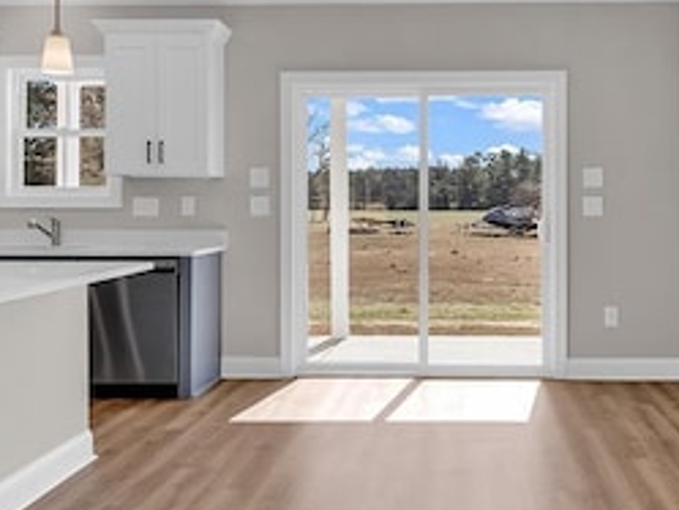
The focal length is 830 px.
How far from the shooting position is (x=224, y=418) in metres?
4.56

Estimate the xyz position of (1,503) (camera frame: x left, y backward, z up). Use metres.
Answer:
(1.18, -3.18, -0.87)

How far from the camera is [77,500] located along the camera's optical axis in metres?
3.40

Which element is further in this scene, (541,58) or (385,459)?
(541,58)

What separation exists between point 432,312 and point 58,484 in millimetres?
2660

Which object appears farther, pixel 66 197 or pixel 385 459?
pixel 66 197

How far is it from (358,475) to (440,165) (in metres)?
2.42

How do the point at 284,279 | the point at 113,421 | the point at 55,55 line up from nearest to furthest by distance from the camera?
1. the point at 55,55
2. the point at 113,421
3. the point at 284,279

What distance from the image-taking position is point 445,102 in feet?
17.5

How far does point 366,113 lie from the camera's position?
5433 millimetres

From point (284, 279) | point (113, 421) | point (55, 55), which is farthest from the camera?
point (284, 279)

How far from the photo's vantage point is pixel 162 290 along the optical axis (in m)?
5.03

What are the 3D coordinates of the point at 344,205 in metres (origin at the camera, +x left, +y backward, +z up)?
(-0.06, -5.55, 0.34)

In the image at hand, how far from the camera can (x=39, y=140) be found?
5747 millimetres

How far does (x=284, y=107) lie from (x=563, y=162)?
182 centimetres

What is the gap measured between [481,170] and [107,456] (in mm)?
2803

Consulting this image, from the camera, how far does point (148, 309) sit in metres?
5.04

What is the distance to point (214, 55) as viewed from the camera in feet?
17.2

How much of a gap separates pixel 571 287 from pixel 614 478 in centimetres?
197

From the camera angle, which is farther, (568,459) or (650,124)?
(650,124)

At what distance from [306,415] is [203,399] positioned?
765 mm

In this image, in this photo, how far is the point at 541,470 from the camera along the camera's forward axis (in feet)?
11.6

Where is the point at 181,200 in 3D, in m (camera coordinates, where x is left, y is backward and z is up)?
(1.00, -5.54, 0.37)
